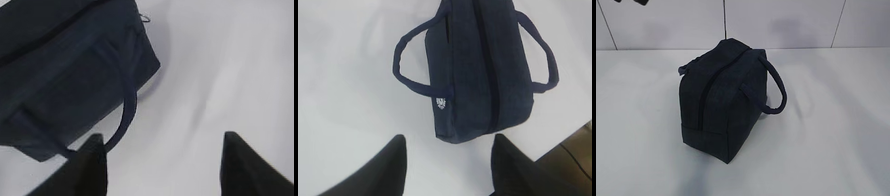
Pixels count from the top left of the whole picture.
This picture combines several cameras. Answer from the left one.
Give the straight-line distance between the zipper at pixel (34, 47) and the tool tip. Answer: The fingertips are 10.7 in from the zipper at pixel (34, 47).
